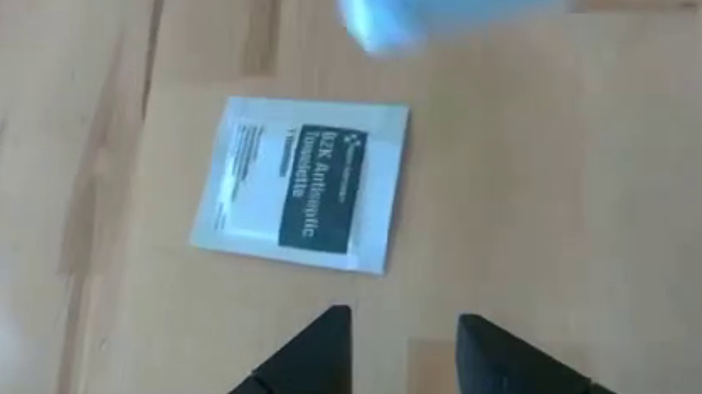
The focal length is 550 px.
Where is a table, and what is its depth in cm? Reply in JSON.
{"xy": [616, 186], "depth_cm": 13.9}
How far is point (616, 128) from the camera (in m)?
0.143
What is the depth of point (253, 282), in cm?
15.4
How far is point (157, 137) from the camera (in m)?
0.174
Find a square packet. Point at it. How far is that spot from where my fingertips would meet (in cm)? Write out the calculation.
Where the fingertips would meet: at (401, 336), depth: about 11.0 cm
Square packet: at (302, 186), depth: about 15.8 cm
Ahead = object depth - fingertip depth = 15.8 - 11.0 = 4.8 cm
Right of the fingertips: about -2.4 cm
Down from the fingertips: about -3.5 cm
Total distance = sqrt(ahead^2 + right^2 + down^2) = sqrt(4.8^2 + (-2.4)^2 + (-3.5)^2) = 6.4 cm
